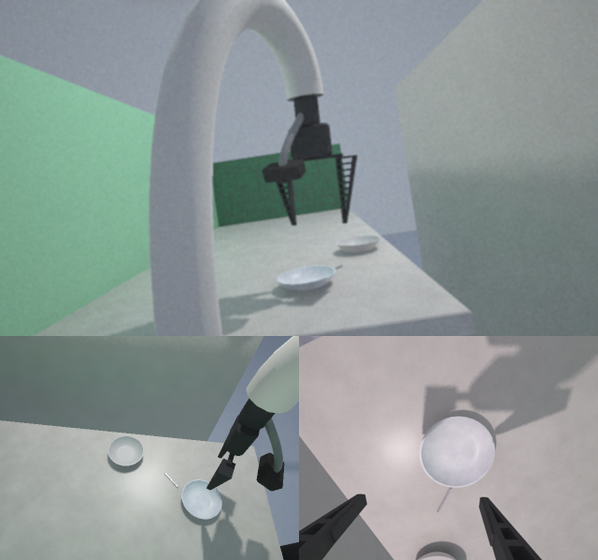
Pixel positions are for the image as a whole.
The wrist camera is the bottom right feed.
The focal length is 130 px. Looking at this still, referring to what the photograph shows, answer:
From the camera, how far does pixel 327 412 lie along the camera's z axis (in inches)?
7.53

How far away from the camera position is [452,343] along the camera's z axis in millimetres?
172

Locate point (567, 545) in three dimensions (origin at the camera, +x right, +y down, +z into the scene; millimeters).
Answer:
(268, 220, 297)

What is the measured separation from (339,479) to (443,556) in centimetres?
23.8

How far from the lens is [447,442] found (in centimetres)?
20.8

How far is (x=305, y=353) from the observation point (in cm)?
16.8

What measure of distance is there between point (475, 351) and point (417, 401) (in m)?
0.10

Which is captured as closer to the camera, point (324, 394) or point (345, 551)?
point (324, 394)

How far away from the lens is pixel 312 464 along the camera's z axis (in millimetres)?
524

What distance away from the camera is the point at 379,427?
20.1 cm

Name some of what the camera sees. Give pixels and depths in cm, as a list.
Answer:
- bowl (457, 452): 21.4 cm

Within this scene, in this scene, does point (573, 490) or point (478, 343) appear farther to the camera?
point (573, 490)

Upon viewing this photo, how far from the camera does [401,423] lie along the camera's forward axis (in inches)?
7.87

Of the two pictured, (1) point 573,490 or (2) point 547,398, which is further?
(1) point 573,490

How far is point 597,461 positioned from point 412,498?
13.35 inches

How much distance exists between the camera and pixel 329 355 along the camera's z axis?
170 mm

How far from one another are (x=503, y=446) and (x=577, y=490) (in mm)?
179

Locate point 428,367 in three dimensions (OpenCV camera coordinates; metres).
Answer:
(-0.028, -0.110, 0.179)
